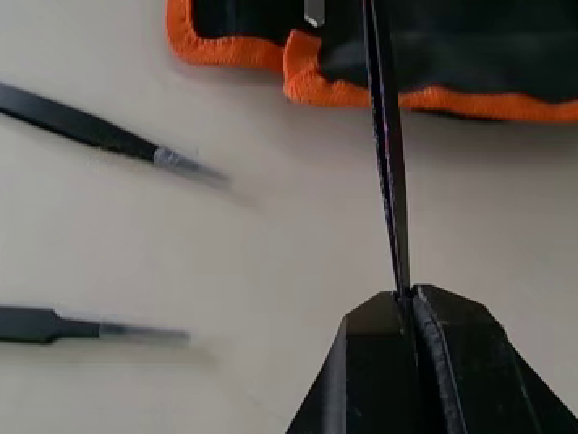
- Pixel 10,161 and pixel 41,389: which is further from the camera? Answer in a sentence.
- Out of pixel 10,161 and pixel 41,389, the one further from the camera is pixel 10,161.
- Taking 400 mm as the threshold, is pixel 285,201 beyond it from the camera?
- nope
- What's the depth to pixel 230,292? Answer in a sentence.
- Pixel 230,292 has a depth from the camera of 167 mm.
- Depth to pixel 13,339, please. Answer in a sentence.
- The camera depth at pixel 13,339 is 161 mm.
